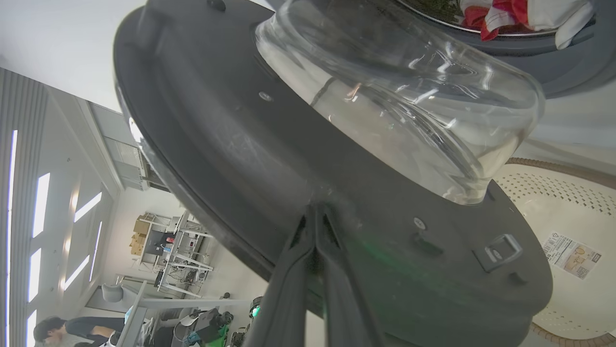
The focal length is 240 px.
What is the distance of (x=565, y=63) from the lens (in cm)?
24.3
